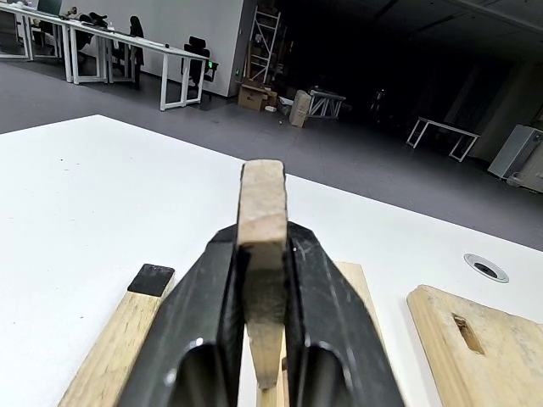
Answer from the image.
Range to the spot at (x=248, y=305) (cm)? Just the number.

7.6

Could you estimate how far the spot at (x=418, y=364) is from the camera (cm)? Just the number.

20.1

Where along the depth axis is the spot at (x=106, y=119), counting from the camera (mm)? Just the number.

470

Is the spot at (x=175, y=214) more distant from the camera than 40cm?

no

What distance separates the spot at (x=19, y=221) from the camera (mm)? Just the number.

218

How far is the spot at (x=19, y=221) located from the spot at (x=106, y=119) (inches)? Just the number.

12.7

